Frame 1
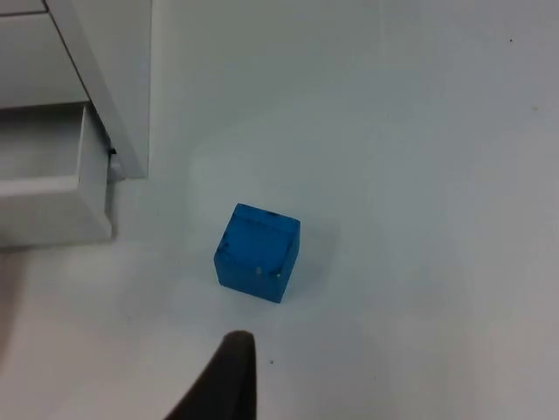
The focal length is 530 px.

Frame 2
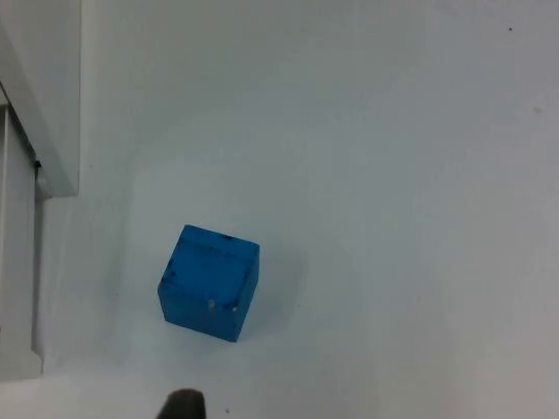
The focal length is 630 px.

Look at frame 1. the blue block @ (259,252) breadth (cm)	6.0
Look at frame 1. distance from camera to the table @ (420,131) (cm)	49.5
